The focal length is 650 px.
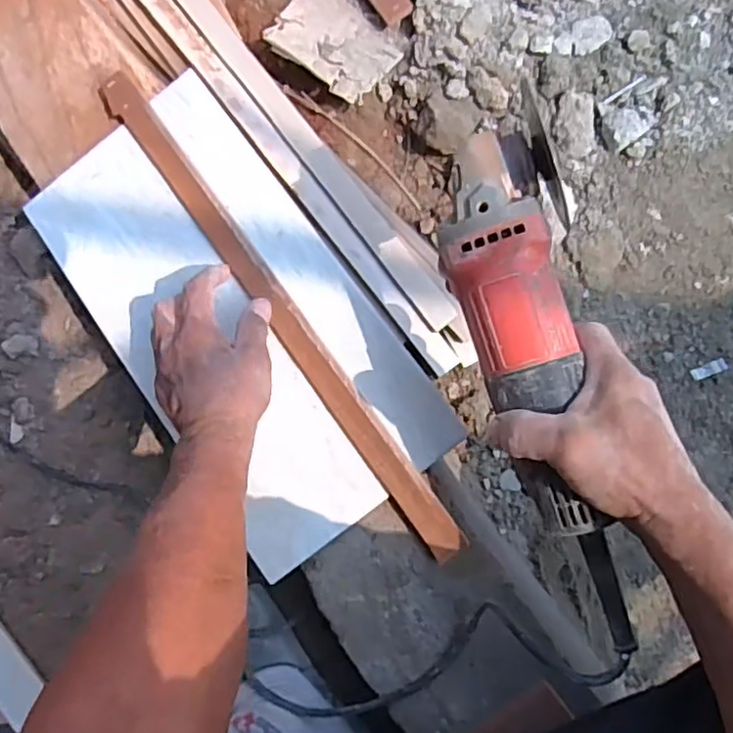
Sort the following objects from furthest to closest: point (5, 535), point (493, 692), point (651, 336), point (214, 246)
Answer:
point (5, 535) → point (651, 336) → point (214, 246) → point (493, 692)

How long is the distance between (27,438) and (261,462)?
31.8cm

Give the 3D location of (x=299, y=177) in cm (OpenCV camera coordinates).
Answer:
(-6.4, -18.2, 61.8)

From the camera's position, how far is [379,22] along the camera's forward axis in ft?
2.029

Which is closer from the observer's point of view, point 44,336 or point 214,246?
point 214,246

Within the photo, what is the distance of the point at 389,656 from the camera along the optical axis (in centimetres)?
51.3

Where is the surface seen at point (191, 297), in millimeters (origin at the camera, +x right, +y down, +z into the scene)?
(-126, -51, 468)

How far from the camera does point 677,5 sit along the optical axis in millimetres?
610

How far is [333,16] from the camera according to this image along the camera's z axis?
2.008ft

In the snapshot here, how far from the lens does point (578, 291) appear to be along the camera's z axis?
0.605 m

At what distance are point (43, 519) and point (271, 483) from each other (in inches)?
11.85

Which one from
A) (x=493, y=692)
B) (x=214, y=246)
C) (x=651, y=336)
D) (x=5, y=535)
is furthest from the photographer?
(x=5, y=535)

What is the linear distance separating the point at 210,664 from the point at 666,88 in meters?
0.599

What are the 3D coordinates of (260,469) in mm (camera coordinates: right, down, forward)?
(-84, 81, 523)

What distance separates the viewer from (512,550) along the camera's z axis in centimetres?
58.4

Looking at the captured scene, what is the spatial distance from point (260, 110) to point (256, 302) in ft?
0.767

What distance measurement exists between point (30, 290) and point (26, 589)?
310 mm

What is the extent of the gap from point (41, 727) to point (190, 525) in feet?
0.375

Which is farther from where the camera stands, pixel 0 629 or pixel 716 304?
pixel 0 629

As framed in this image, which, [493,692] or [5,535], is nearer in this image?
[493,692]

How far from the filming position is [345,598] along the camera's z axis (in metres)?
0.522

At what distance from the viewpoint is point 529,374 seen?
0.378 meters

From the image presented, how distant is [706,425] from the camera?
0.585 metres
